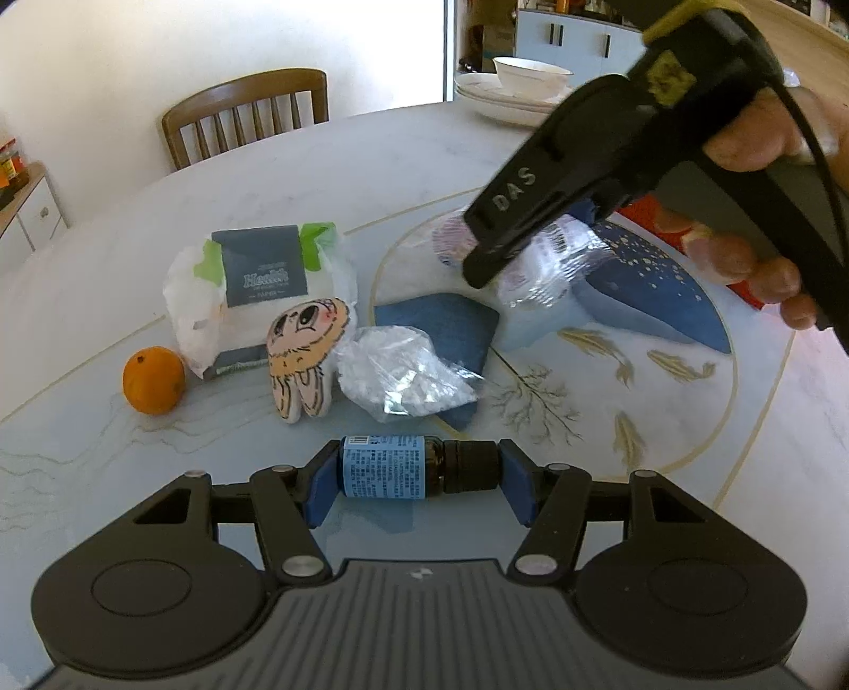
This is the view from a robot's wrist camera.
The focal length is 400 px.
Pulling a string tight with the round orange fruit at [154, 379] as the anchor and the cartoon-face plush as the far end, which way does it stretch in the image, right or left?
right
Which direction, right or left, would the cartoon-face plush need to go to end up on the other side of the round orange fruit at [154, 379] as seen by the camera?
left
